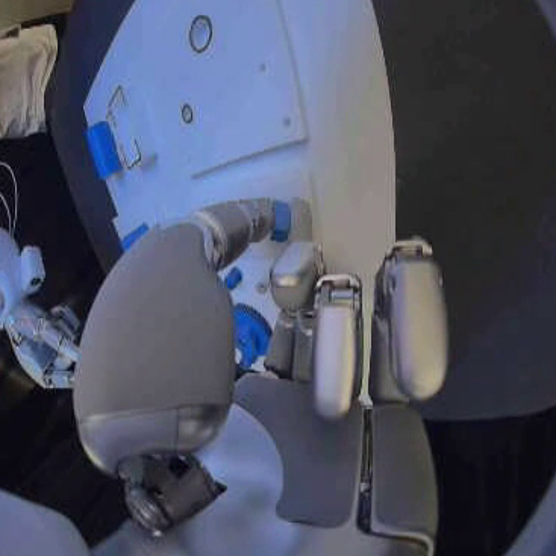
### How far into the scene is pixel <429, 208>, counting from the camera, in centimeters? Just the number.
10.2

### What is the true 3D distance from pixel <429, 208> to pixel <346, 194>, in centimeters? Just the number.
5.3

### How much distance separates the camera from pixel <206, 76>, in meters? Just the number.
0.105

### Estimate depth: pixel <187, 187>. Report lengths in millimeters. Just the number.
157

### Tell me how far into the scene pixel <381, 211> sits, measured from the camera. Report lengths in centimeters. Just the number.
11.1

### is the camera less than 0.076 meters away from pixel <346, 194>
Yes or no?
no

